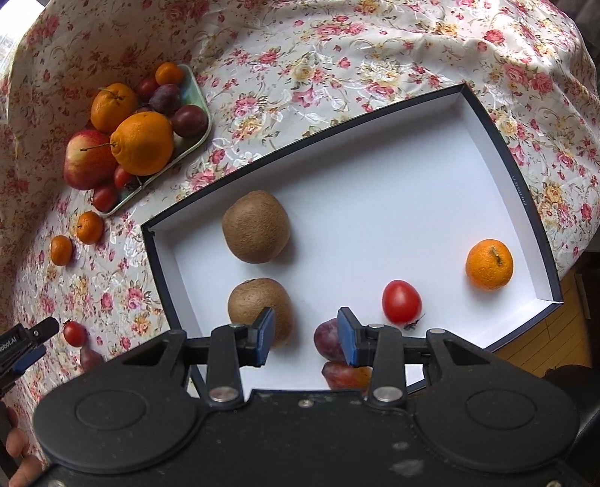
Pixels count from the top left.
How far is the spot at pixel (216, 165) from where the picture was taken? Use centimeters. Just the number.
26.2
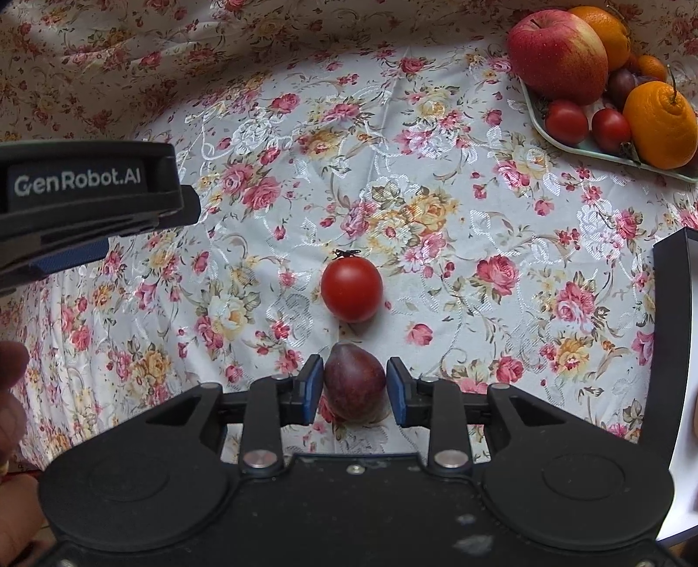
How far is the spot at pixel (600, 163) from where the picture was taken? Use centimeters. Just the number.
17.9
